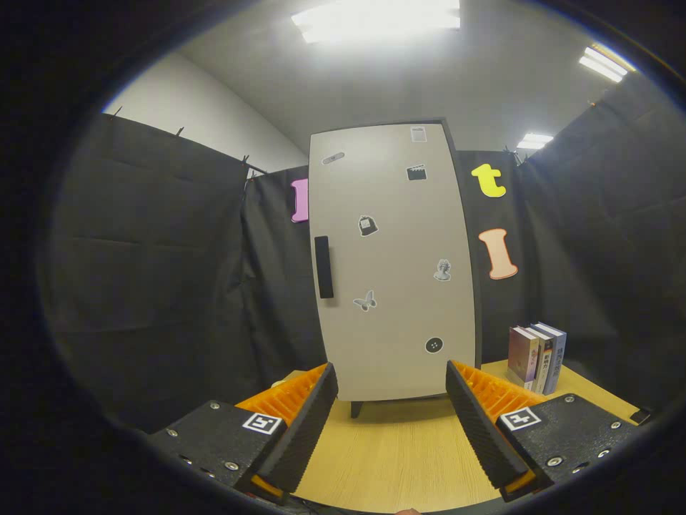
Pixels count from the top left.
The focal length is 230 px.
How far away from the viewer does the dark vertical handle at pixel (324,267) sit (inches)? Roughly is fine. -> approx. 18 inches
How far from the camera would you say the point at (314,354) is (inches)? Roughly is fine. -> approx. 41 inches
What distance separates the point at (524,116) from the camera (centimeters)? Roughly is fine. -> approx. 170 centimeters
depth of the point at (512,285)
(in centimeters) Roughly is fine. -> approx. 96 centimeters
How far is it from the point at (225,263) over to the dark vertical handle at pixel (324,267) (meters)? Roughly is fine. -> approx. 0.92 meters
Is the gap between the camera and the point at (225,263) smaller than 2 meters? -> yep
